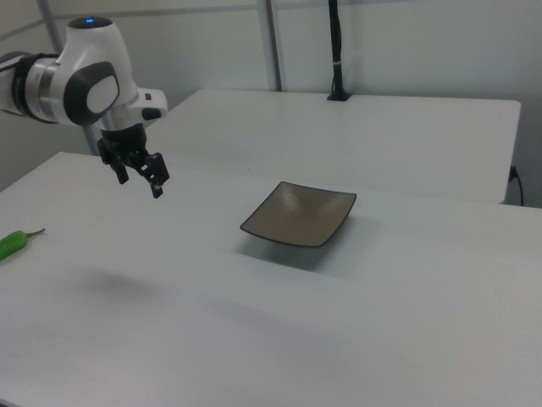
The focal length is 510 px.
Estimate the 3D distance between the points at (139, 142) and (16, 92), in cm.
22.5
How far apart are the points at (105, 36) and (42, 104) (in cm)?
14.3
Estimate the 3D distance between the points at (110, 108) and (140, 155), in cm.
11.7
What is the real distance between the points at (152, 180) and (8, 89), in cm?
29.7
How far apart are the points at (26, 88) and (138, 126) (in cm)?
20.5
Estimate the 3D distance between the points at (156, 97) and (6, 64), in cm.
24.1
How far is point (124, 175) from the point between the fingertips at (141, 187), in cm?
4.6
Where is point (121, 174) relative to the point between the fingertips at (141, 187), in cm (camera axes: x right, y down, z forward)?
-4.0, -2.8, 0.2
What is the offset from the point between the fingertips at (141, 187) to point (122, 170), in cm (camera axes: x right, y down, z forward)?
-3.8, -3.6, 0.0
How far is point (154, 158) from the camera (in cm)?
94.7
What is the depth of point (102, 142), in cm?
99.6
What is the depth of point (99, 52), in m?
0.794
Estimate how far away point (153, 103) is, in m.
0.900
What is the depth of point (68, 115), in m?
0.768
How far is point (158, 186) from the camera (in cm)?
100.1
